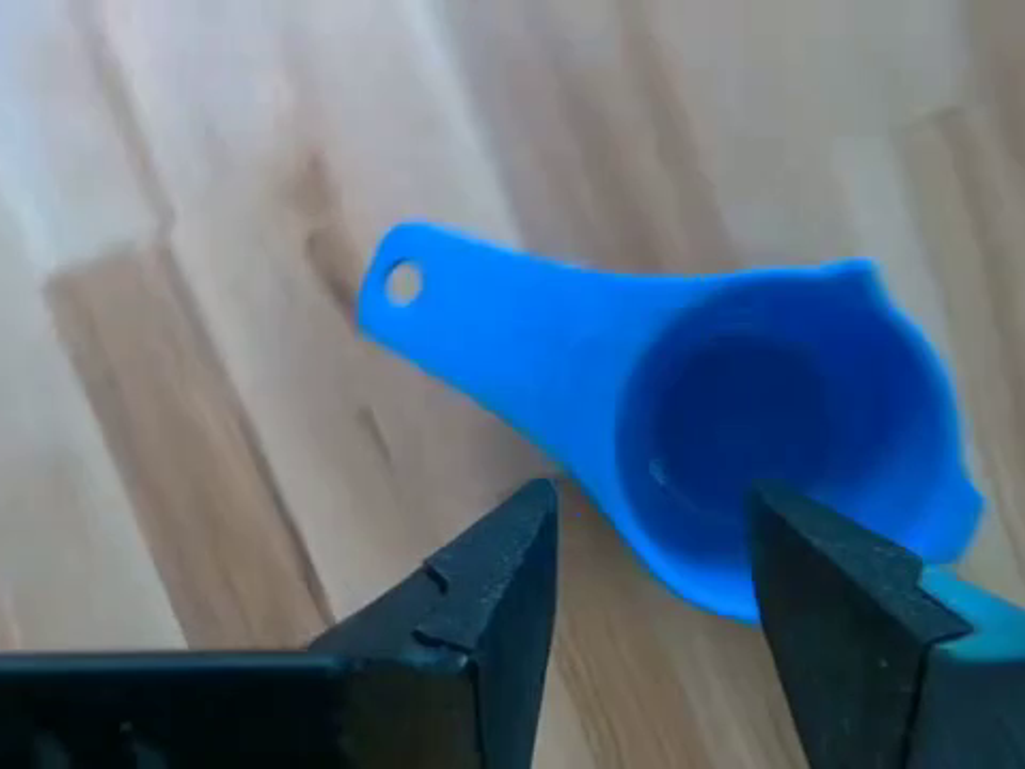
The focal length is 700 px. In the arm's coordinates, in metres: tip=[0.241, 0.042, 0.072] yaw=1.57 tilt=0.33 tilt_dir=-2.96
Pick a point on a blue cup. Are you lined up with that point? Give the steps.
Blue cup: pixel (752, 438)
Spot straight below the gripper: (651, 444)
Offset right in the image ≈ 0.028 m
Offset up in the image ≈ 0.001 m
Image right, in the arm's axes = (cos(yaw), sin(yaw)) = (cos(1.57), sin(1.57)) = (0.001, 1.000)
Image up, in the arm's axes = (-sin(yaw), cos(yaw)) = (-1.000, 0.001)
Move = offset right · image right + offset up · image up = 0.028 · (0.001, 1.000) + 0.001 · (-1.000, 0.001) = (-0.001, 0.028) m
Target = tip + move = (0.241, 0.042) + (-0.001, 0.028) = (0.240, 0.070) m
Length of the move = √((-0.001)² + 0.028²) = 0.028 m
Lined up (within 0.02 m)? 0.028 ≥ 0.02, so no
